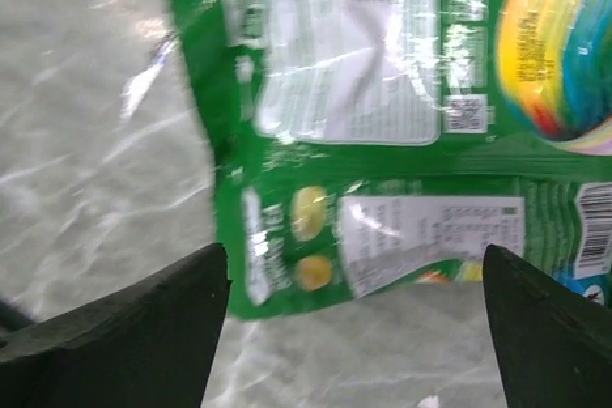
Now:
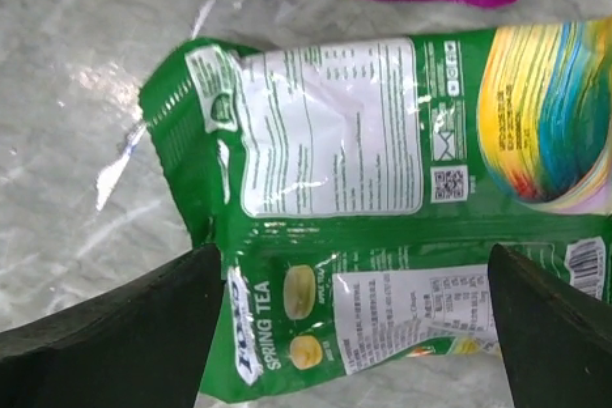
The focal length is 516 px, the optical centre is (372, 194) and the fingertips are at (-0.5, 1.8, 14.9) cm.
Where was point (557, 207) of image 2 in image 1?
[579, 146]
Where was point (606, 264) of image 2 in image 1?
out of view
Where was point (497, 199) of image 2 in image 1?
[515, 133]
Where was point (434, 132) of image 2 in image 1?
[454, 59]
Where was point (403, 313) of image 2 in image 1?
[412, 239]
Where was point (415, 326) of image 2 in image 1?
[424, 251]
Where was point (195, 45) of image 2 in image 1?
out of view
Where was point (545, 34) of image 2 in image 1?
out of view
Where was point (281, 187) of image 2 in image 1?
[299, 109]
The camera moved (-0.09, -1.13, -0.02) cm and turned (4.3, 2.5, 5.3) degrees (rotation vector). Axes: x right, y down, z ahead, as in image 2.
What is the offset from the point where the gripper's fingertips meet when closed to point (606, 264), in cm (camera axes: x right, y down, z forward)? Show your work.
Same point in image 1: out of view, so can't triangulate
Estimated depth ≈ 17.9 cm
Right of the camera = (x − centre x) × depth ÷ focal length = (606 − 372) × 17.9 ÷ 516 = 8.1 cm
Down from the camera = (y − centre y) × depth ÷ focal length = (264 − 194) × 17.9 ÷ 516 = 2.4 cm
From the fingertips = (right, down, depth) − fingertips = (8.1, 2.4, 17.9) − (-0.5, 1.8, 14.9) = (8.6, 0.6, 3.0) cm
Between the fingers? no
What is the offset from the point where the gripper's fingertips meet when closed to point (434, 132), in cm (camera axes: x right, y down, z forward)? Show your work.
Same point in image 1: (454, 59)
Lens distortion: small
Corrected for the turn = (454, 59) rotated by (-4.3, -2.5, -5.3) degrees = (419, 94)
Shift in y = 94 − 132 = -38 px
Pixels from centre = 94 − 194 = -100 px
Depth = (focal length × move down − pixels from centre × move ahead) ÷ shift = (516 × (-1.13) − (-100) × (-0.02)) ÷ (-38) = (-583.08 − 2) ÷ (-38) = -585.08 ÷ (-38) = 15.4 cm
Right of the camera = (x − centre x) × depth ÷ focal length = (434 − 372) × 15.4 ÷ 516 = 1.9 cm
Down from the camera = (y − centre y) × depth ÷ focal length = (132 − 194) × 15.4 ÷ 516 = -1.9 cm
From the fingertips = (right, down, depth) − fingertips = (1.9, -1.9, 15.4) − (-0.5, 1.8, 14.9) = (2.4, -3.7, 0.5) cm
Between the fingers? no
